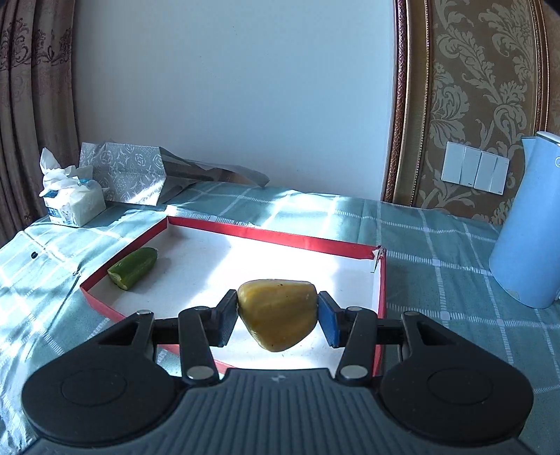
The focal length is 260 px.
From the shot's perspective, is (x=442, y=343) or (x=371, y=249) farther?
(x=371, y=249)

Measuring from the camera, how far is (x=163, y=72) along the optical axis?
2.157 feet

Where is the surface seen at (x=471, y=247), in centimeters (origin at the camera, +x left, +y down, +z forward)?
(-32.8, 2.5, 35.4)

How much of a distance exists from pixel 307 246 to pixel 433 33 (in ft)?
1.674

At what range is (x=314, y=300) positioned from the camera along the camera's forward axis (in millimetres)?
134

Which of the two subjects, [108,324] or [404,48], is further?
[404,48]

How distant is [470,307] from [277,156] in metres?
0.578

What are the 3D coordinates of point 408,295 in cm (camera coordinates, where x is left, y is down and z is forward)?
(-15.6, 7.4, 28.0)

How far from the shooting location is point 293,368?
0.205m

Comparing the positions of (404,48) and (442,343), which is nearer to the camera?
(442,343)

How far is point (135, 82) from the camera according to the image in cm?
70.0

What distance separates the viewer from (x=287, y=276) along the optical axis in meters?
0.303

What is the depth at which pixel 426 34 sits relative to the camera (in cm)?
34.7

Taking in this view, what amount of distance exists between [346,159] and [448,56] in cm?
36.7

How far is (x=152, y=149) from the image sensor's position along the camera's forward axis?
1.425ft

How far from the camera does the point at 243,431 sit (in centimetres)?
3.9

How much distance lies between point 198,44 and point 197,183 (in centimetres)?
43.0
